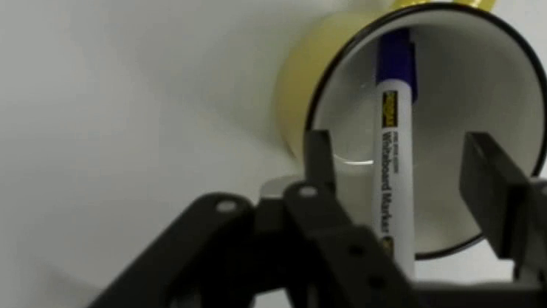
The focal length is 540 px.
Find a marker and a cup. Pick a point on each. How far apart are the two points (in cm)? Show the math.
Marker: pixel (393, 94), depth ≈ 20.2 cm
Cup: pixel (482, 87), depth ≈ 22.7 cm
Difference in the image plane ≈ 4.1 cm
Depth difference = 22.7 − 20.2 = 2.5 cm
Distance = √(difference in the image plane² + depth difference²) = √(4.1² + 2.5²) = 4.8 cm
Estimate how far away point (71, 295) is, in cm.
26.9
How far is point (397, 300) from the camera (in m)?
0.08
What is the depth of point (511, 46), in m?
0.20
